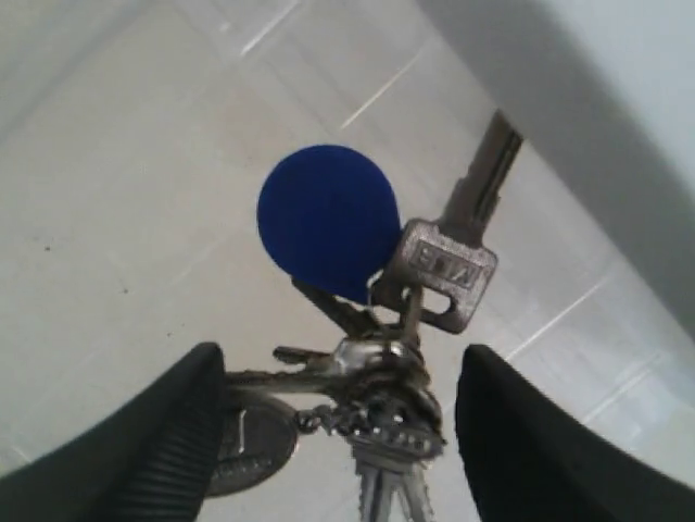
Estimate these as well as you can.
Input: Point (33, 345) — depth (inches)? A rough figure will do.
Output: Approximately 10 inches.
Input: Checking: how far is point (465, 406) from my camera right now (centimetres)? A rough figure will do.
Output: Point (465, 406) sits about 11 centimetres away.
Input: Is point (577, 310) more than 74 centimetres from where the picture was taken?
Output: nope
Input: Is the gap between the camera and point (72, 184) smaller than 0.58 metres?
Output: yep
